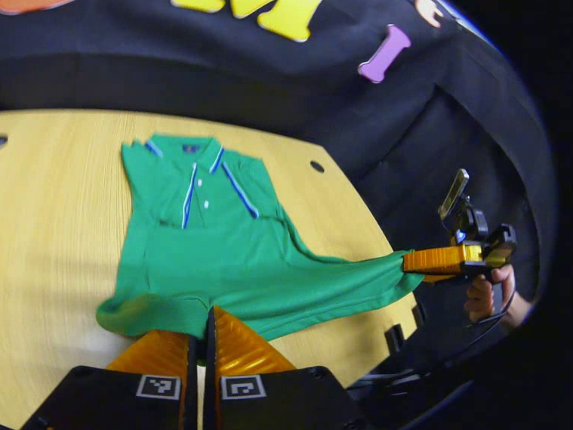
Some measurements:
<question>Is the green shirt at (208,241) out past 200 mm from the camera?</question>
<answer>Yep</answer>
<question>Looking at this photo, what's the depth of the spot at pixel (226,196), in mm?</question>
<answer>408 mm</answer>
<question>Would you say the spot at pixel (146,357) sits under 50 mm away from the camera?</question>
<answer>Nope</answer>
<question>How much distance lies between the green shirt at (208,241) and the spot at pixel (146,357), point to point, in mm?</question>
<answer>254 mm</answer>
